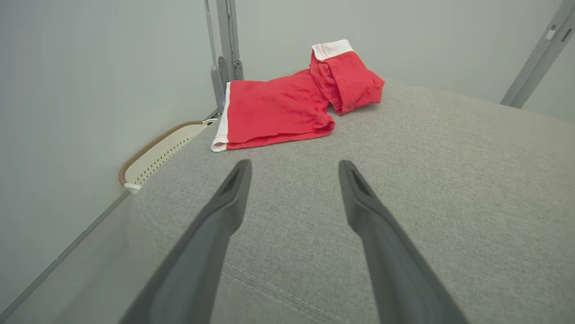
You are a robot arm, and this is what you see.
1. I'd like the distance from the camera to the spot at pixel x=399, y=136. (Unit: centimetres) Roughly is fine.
29 cm, roughly.
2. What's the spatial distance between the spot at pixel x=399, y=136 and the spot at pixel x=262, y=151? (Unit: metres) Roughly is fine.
Estimated: 0.18 m.
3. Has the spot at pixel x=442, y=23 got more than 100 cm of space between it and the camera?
No.
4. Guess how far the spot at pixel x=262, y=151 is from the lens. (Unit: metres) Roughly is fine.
Looks like 0.27 m.
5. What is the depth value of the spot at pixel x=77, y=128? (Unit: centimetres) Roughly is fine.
44 cm, roughly.
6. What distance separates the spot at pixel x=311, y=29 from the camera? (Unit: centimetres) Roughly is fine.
That's 76 cm.
